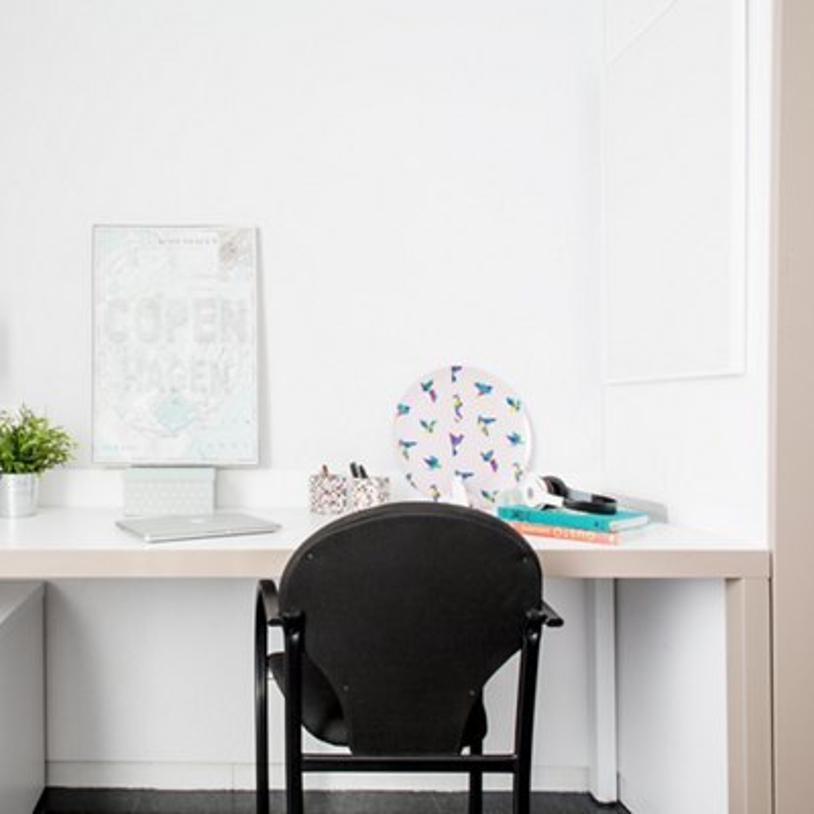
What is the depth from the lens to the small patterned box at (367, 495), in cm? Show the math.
Edge pixels: (350, 493), (390, 493)
Actual span parallel to the image plane ≈ 9.8 cm
Span in pixels = 390 − 350 = 40 px
Focal length ≈ 720 px
Depth = focal length × actual span ÷ span in pixels = 720 × 9.8 ÷ 40 = 176.4 cm
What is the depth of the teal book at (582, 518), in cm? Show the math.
Edge pixels: (497, 516), (648, 521)
Actual span parallel to the image plane ≈ 30.8 cm
Span in pixels = √((648 − 497)² + (521 − 516)²) = 151 px
Depth = focal length × actual span ÷ span in pixels = 720 × 30.8 ÷ 151 = 146.9 cm
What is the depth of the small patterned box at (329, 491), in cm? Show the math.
Edge pixels: (329, 472), (329, 515)
Actual span parallel to the image plane ≈ 10.7 cm
Span in pixels = 515 − 472 = 43 px
Depth = focal length × actual span ÷ span in pixels = 720 × 10.7 ÷ 43 = 179.2 cm
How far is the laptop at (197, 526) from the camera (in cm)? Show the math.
Edge pixels: (122, 531), (274, 522)
Actual span parallel to the image plane ≈ 32.3 cm
Span in pixels = √((274 − 122)² + (531 − 522)²) = 152 px
Depth = focal length × actual span ÷ span in pixels = 720 × 32.3 ÷ 152 = 153.0 cm
